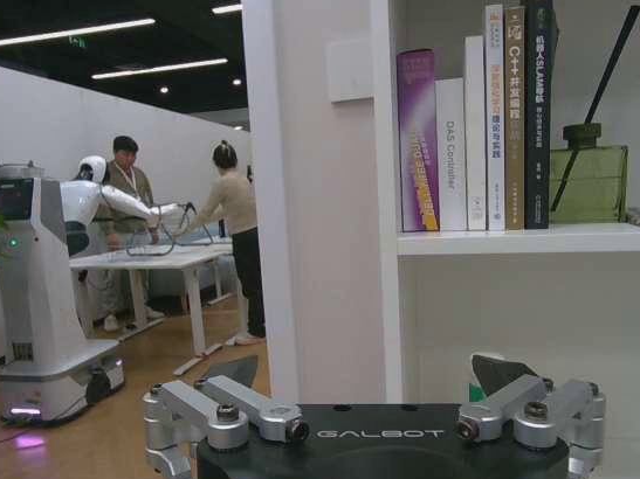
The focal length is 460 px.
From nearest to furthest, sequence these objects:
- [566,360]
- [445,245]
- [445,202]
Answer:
[445,245]
[445,202]
[566,360]

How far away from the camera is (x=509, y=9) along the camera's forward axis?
0.482m

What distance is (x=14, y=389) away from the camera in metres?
2.363

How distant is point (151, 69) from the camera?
630.2 centimetres

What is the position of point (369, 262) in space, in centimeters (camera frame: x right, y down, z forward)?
(8.1, 3.7, 75.5)

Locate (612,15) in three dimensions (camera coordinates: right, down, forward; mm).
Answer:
(397, -304, 615)

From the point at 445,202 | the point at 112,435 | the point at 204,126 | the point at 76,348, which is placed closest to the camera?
the point at 445,202

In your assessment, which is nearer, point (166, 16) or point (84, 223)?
point (84, 223)

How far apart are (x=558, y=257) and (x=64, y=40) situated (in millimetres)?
7508

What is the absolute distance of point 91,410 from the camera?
2542 millimetres

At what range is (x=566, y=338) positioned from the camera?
0.677 m

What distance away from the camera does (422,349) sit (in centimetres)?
74.1

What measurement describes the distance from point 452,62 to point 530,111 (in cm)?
22.7

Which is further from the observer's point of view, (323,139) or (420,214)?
(323,139)

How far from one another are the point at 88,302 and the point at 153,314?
88.1cm

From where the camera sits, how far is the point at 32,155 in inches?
145.02

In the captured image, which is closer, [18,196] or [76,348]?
[18,196]

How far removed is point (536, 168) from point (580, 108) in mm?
226

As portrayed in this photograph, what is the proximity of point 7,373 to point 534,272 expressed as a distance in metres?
2.621

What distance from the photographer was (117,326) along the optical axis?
12.898 feet

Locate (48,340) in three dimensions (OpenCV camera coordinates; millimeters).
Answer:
(-1368, 513, 2365)

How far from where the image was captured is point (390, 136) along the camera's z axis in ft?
1.574

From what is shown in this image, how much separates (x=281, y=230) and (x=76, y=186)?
232.6 cm
